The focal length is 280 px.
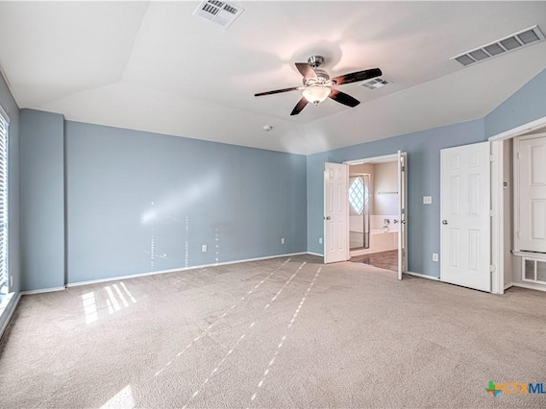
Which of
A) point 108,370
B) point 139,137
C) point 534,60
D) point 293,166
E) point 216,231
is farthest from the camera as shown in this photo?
point 293,166

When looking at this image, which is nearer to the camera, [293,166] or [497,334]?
[497,334]

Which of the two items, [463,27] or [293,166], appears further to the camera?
[293,166]

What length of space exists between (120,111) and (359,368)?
428cm

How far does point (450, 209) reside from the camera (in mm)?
4389

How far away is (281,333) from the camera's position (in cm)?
261

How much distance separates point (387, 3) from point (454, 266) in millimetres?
3735

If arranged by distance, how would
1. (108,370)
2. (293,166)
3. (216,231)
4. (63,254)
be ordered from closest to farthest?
(108,370)
(63,254)
(216,231)
(293,166)

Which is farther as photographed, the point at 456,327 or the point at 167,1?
the point at 456,327

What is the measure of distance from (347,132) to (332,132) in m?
0.29

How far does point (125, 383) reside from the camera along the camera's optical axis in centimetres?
184

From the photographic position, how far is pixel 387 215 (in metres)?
8.40

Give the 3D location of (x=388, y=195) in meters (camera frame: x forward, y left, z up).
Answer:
(8.39, -3.35, 0.27)

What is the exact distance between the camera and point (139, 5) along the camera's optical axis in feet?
6.77

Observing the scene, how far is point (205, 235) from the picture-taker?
5235mm

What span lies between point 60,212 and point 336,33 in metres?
4.05

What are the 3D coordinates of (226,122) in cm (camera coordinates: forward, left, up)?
(484, 82, 142)

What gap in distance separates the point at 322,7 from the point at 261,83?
145cm

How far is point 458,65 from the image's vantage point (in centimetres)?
329

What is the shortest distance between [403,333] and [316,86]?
2499mm

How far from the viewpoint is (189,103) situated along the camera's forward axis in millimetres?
4161

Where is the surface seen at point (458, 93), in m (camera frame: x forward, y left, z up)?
(3.78, -2.39, 1.44)

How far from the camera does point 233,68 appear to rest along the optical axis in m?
3.16
